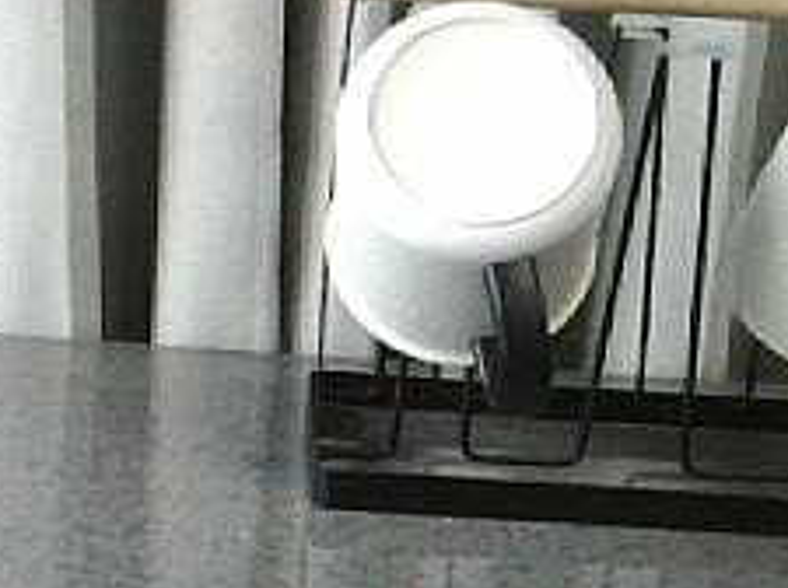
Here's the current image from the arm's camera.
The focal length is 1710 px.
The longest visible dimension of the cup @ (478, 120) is 0.113 metres.
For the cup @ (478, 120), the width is 0.079 metres.
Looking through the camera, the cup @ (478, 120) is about 0.513 metres away.
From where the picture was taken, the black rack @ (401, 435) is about 0.647 metres away.
